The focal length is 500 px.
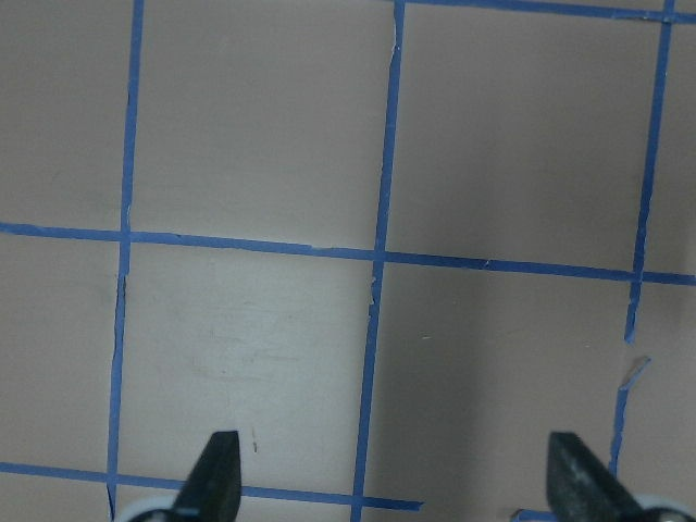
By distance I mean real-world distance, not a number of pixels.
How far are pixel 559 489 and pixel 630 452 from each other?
1.378 ft

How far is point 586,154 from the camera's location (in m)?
0.47

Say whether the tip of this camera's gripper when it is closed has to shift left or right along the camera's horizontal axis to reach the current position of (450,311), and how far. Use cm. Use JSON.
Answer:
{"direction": "right", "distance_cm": 8.2}

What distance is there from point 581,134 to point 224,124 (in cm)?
33.1

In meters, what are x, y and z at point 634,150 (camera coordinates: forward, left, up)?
(0.464, -0.261, 0.104)

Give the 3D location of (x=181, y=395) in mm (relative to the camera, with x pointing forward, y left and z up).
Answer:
(490, 165, -128)

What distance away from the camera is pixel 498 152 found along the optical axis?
46.8 cm

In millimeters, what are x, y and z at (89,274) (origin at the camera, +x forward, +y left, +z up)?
(485, 251, -11)

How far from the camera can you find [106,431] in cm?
49.4

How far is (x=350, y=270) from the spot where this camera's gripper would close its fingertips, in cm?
32.2

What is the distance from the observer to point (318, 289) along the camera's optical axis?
1.575 feet

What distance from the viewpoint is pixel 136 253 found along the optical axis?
1.583 feet

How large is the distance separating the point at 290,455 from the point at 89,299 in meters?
0.25

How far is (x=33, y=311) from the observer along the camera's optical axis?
489 mm

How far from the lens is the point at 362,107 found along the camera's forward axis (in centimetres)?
47.0

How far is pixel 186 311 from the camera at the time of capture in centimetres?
48.5

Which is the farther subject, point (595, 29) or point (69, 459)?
point (69, 459)

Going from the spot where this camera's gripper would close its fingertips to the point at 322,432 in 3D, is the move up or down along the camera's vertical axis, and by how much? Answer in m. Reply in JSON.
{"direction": "down", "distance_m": 0.106}

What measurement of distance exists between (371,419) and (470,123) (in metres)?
0.29

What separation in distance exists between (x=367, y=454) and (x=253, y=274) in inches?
8.06

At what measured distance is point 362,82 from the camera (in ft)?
1.54

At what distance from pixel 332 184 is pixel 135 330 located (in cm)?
23.6

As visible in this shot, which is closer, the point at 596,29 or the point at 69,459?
the point at 596,29

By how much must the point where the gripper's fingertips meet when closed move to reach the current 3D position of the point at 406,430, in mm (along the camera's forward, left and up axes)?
(325, -41, -103)
